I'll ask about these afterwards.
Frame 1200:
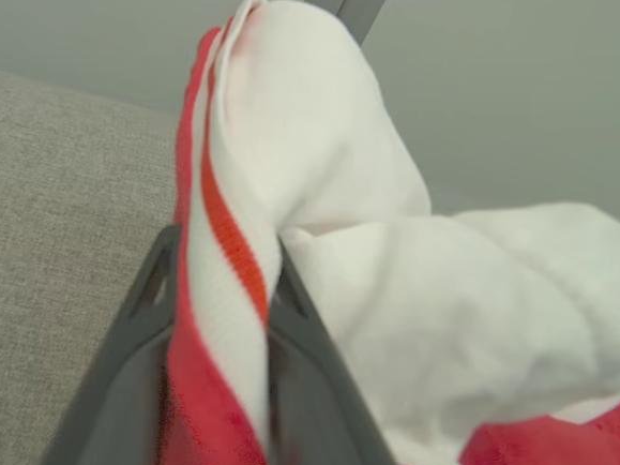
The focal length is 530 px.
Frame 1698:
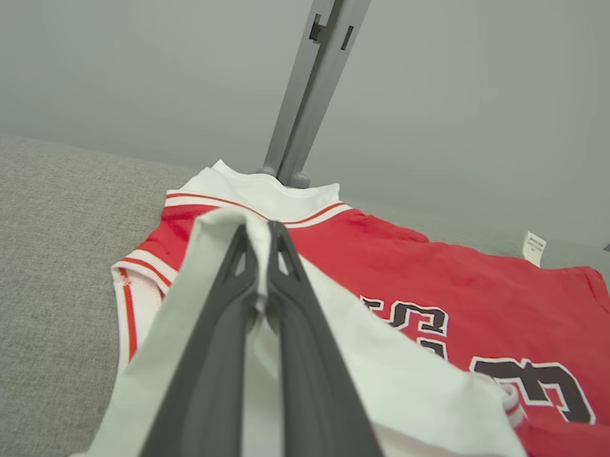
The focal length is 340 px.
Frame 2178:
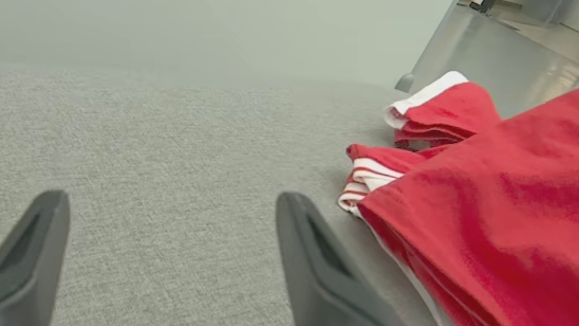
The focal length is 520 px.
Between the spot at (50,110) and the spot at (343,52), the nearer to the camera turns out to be the spot at (50,110).
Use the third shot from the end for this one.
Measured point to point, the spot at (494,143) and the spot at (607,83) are 13.5cm apart.
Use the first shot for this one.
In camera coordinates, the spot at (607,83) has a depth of 66.8cm.
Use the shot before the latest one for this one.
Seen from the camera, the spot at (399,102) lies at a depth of 61.2cm.
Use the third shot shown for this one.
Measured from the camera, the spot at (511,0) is 455.3cm away.
